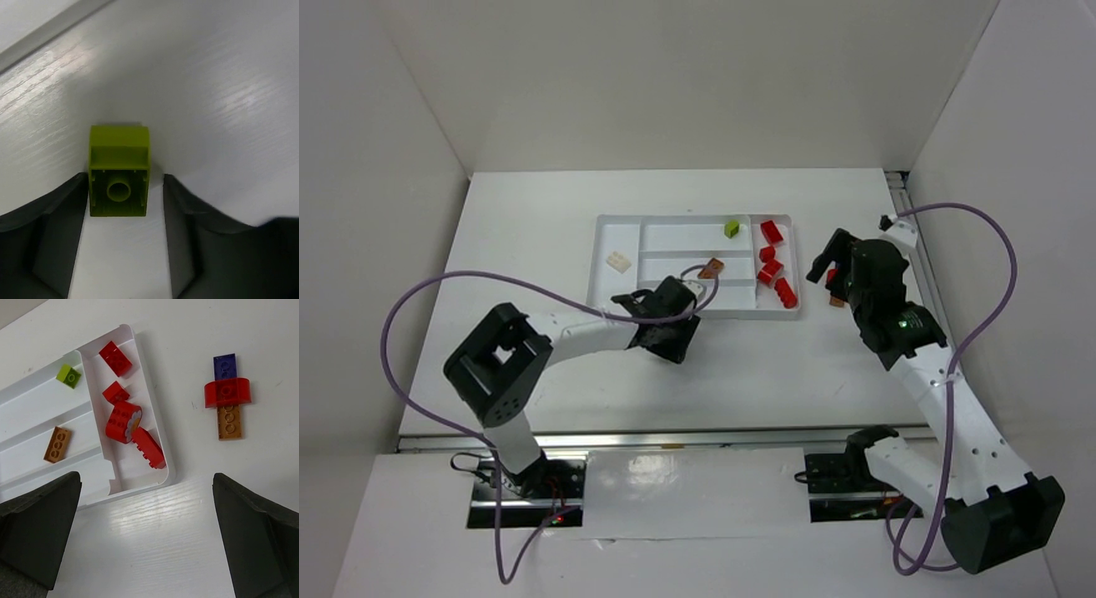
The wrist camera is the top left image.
I'm trying to figure out if point (220,100) or point (12,45) is closer to the camera. Which?
Answer:
Point (12,45)
Tell me the distance from the viewpoint to point (136,40).
Answer:
12.2 centimeters
Please give distance of the lime green brick near (119,178) from point (172,140).
Answer:
4.2 centimeters
Does the camera see point (172,140) from a shorter distance than the lime green brick near (119,178)? (yes/no)
Answer:
No
Could you estimate how far point (84,95) is from the camera?
Answer:
12.9 centimeters
